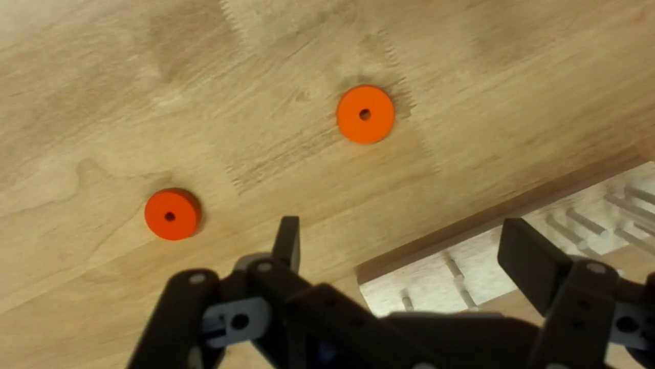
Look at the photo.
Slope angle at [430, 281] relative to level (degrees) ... 1
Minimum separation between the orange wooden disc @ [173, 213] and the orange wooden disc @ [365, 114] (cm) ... 10.8
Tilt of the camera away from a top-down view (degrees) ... 16
